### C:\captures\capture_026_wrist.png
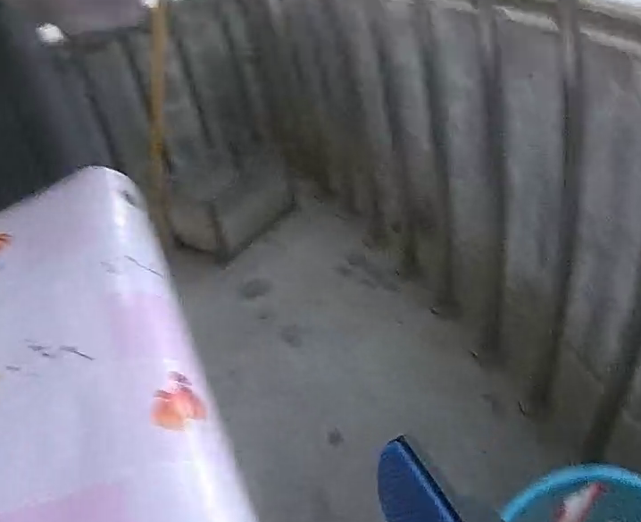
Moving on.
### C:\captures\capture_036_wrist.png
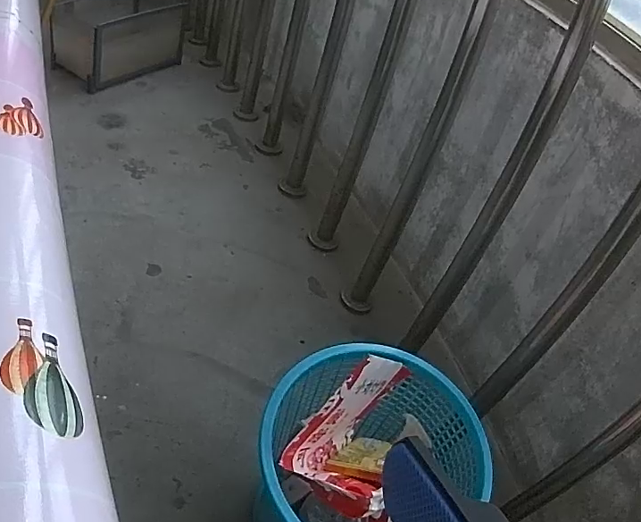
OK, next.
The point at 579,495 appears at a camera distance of 24.0 inches.
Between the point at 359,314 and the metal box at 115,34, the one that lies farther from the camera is the metal box at 115,34.
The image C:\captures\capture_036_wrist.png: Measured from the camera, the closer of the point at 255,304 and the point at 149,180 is the point at 255,304.
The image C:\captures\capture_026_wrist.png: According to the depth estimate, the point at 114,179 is 27.2 inches from the camera.
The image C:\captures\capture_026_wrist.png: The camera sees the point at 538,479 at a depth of 28.7 inches.
